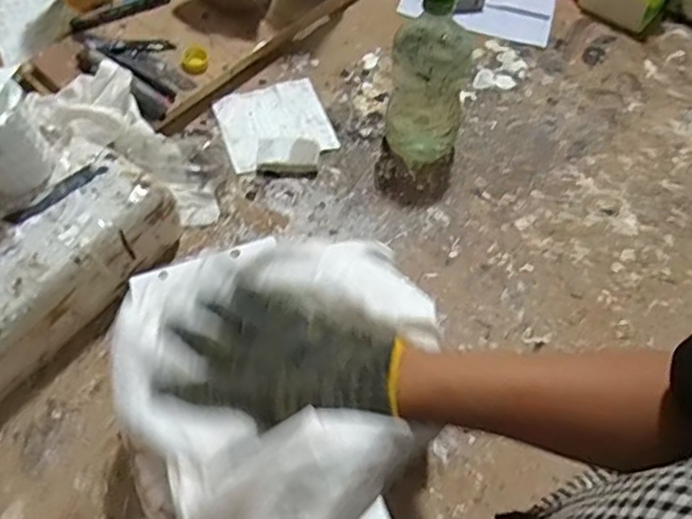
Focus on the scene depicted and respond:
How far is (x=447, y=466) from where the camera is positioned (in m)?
0.56

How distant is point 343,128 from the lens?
0.78m

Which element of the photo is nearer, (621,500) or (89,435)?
(621,500)

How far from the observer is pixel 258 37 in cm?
81.1

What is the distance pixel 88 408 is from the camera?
0.58 metres

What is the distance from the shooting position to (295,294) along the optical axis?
498 mm

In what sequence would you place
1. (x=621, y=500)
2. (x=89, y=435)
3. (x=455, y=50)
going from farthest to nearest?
(x=455, y=50) → (x=89, y=435) → (x=621, y=500)

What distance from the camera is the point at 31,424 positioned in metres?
0.58

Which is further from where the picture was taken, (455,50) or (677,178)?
(677,178)

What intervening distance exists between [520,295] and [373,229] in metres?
0.17

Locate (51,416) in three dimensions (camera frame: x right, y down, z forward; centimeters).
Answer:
(-26.8, 14.3, 58.2)

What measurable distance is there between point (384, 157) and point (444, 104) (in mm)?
110

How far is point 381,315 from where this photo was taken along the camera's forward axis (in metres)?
0.47

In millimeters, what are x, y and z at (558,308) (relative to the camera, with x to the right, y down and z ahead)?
(216, 50, 651)

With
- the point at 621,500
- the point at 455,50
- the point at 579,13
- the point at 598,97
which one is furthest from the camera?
the point at 579,13

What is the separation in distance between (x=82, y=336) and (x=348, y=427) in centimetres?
34.3

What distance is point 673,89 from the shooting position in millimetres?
831

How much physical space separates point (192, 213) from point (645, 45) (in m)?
0.66

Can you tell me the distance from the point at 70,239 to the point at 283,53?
0.40 metres

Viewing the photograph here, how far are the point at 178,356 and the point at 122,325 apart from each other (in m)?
0.06

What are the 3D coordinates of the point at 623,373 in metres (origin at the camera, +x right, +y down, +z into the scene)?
(0.178, 0.073, 0.410)

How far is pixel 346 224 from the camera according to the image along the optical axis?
70.5 centimetres

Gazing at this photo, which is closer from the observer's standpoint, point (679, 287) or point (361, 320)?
point (361, 320)
